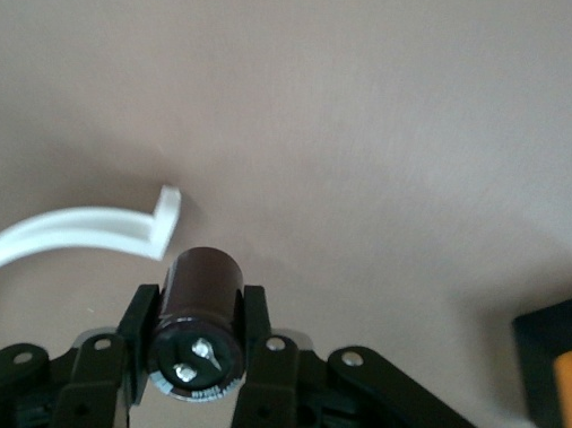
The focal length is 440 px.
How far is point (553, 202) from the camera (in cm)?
22.3
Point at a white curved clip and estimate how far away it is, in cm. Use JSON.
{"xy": [117, 229], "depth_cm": 19.3}
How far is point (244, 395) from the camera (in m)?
0.090
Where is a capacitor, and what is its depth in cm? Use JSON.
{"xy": [197, 351], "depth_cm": 12.7}
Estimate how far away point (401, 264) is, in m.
0.225
